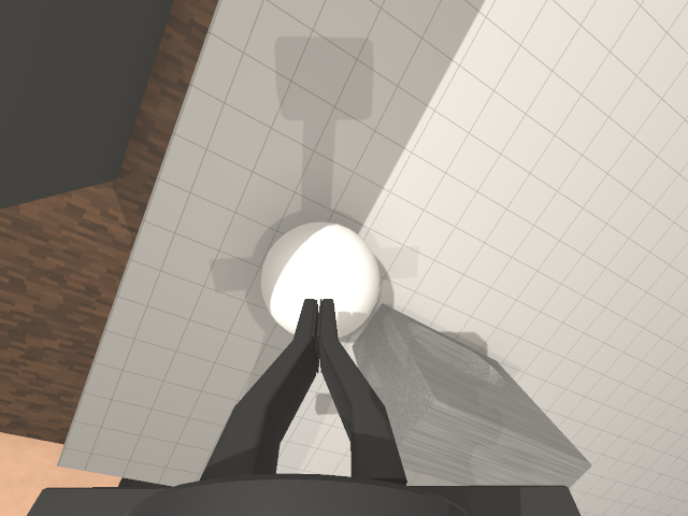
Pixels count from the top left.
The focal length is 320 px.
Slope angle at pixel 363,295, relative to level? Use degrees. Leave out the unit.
36
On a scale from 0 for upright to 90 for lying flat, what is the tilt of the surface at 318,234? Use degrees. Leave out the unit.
20
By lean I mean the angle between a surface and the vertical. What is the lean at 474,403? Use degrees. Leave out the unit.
0
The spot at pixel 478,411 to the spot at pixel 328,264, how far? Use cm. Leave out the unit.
11
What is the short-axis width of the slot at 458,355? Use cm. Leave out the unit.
4
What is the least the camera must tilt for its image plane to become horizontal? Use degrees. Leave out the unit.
22
